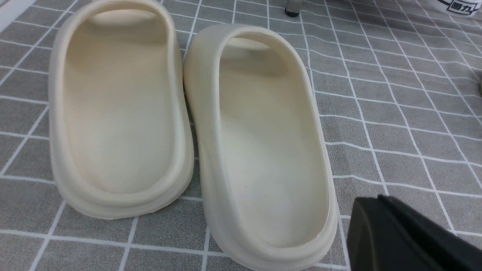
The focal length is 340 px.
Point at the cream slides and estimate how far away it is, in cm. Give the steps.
Position in the image: (260, 143)
Opposite edges: (199, 156), (323, 137)
Span in the image = sqrt((323 - 199)**2 + (156 - 137)**2) = 125 px
Real span ~ 9.3 cm
Distance from the camera = focal length * real span / span in the image = 340 * 9.3 / 125 = 25.3 cm
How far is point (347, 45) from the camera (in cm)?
45.8
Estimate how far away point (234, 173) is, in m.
0.24
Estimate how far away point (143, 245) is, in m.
0.21
